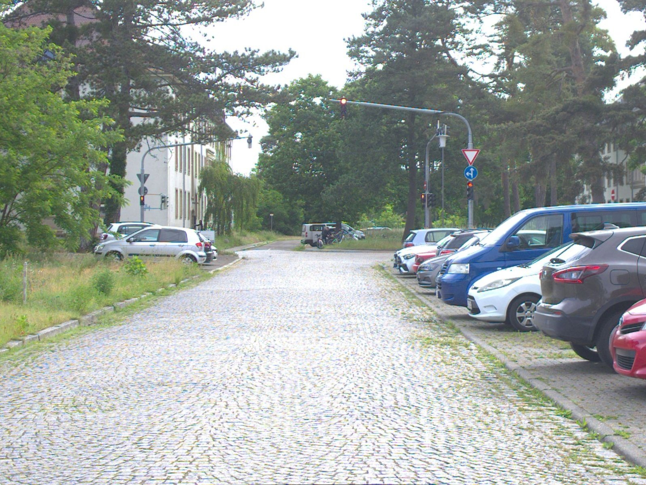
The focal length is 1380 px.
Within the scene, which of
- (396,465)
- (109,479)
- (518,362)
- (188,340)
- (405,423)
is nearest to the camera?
(109,479)

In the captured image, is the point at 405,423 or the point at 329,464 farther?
the point at 405,423

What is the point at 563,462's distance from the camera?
31.0 ft

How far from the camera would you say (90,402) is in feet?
40.2

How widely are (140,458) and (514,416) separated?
12.7ft

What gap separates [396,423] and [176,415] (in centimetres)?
182

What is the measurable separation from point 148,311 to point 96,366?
35.6 ft

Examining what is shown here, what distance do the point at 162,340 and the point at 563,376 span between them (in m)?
6.25

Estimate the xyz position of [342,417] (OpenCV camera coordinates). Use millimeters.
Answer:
(161, 1393, 11122)

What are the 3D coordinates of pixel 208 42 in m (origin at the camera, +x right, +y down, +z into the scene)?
(-5.90, -10.22, 71.16)

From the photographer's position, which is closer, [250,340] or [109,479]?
[109,479]

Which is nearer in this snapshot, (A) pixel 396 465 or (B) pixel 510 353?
(A) pixel 396 465

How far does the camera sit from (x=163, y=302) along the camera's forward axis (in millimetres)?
28721

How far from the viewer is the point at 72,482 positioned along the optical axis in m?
8.24

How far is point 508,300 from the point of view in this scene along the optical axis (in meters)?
21.2

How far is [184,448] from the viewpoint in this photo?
9.50m

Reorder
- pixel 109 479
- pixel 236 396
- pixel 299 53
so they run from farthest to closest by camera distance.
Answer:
pixel 299 53 → pixel 236 396 → pixel 109 479

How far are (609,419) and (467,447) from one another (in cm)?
220

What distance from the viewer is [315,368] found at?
576 inches

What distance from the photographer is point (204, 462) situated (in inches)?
351

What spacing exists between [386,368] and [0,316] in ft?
27.7

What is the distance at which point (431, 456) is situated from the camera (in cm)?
934

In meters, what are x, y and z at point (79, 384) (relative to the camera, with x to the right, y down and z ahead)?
(-2.39, 1.38, 13.60)
